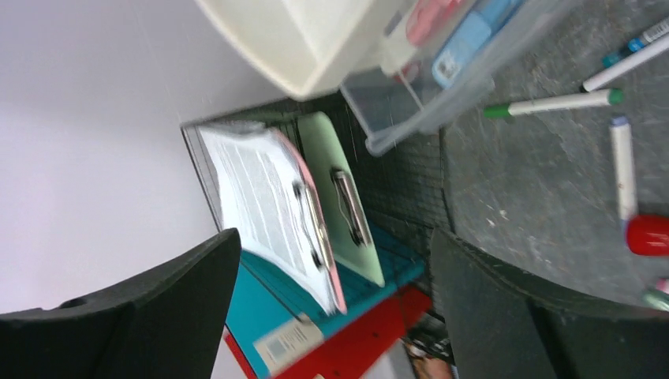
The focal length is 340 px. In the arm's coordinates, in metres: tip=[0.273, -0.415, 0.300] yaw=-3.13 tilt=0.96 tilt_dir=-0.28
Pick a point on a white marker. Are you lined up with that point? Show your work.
White marker: at (605, 98)
Going straight down, the gripper lands at: (606, 92)
Offset right in the image ≈ 0.002 m
Offset up in the image ≈ -0.004 m
Image right, in the arm's axes = (cos(yaw), sin(yaw)) = (cos(-3.13), sin(-3.13)) = (-1.000, -0.012)
Image up, in the arm's axes = (-sin(yaw), cos(yaw)) = (0.012, -1.000)
Move = offset right × image right + offset up × image up = 0.002 × (-1.000, -0.012) + (-0.004) × (0.012, -1.000) = (-0.002, 0.004) m
Goal = tip + move = (0.273, -0.415) + (-0.002, 0.004) = (0.271, -0.411) m
Distance to move = √((-0.002)² + 0.004²) = 0.004 m
Lined up (within 0.02 m)? 0.004 < 0.02, so yes
